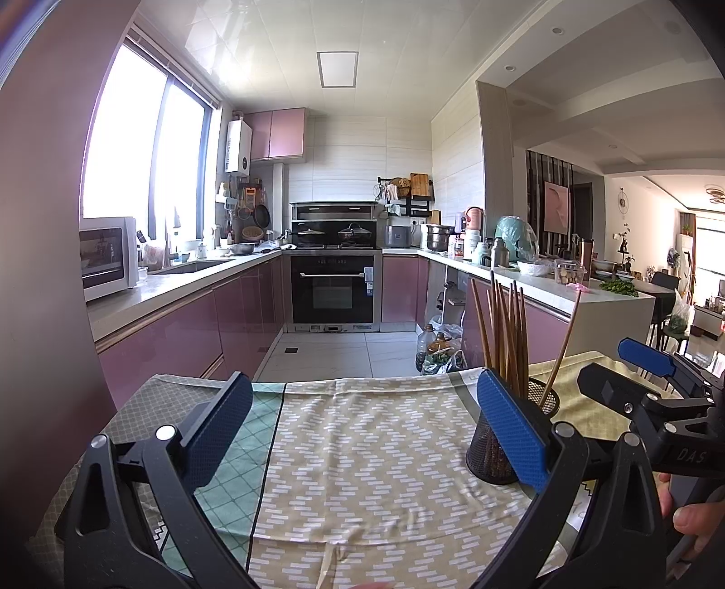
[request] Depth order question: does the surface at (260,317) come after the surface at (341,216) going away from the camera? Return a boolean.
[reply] False
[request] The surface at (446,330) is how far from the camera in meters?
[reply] 1.84 m
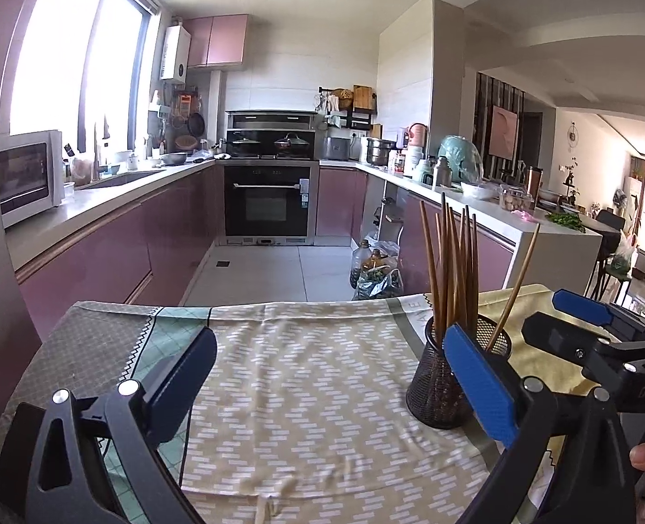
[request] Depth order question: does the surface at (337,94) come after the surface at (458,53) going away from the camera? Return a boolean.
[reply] True
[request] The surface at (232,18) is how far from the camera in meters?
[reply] 1.85 m
